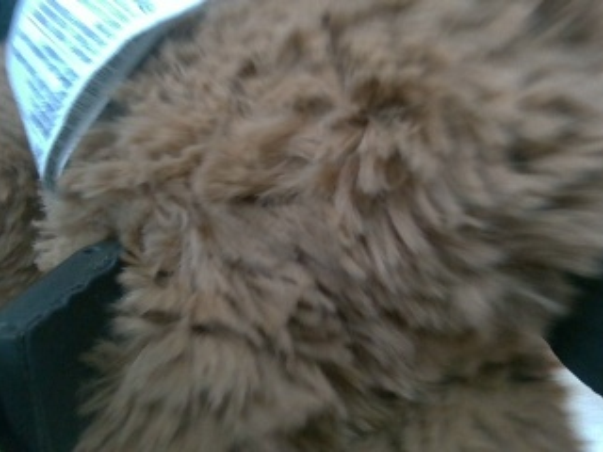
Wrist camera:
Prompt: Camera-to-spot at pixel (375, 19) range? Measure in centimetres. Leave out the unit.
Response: 7.1

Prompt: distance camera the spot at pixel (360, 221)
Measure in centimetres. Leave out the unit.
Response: 6.7

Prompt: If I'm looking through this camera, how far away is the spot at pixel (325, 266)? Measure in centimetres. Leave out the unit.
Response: 6.7

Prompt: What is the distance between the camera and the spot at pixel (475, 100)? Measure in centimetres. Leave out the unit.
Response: 6.7

